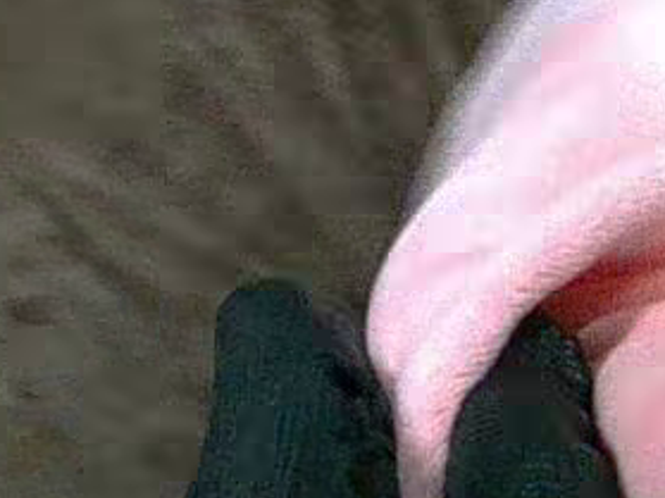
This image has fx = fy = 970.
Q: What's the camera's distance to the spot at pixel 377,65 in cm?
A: The camera is separated from the spot at pixel 377,65 by 47.3 cm.
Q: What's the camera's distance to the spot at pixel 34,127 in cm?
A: The spot at pixel 34,127 appears at a camera distance of 48.1 cm.
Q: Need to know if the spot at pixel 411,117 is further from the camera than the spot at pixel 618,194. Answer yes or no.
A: yes
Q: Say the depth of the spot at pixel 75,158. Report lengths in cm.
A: The camera is separated from the spot at pixel 75,158 by 48.6 cm.
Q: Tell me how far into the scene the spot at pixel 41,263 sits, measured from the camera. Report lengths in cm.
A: Along the camera's viewing axis, the spot at pixel 41,263 is 48.7 cm out.
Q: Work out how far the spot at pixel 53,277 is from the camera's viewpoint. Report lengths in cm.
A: The range from the camera to the spot at pixel 53,277 is 49.0 cm.
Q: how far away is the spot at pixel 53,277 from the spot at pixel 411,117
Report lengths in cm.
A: The spot at pixel 53,277 lies at a distance from the spot at pixel 411,117 of about 19.8 cm.
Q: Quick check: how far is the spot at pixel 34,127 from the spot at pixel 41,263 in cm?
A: The straight-line distance between the spot at pixel 34,127 and the spot at pixel 41,263 is 6.8 cm.
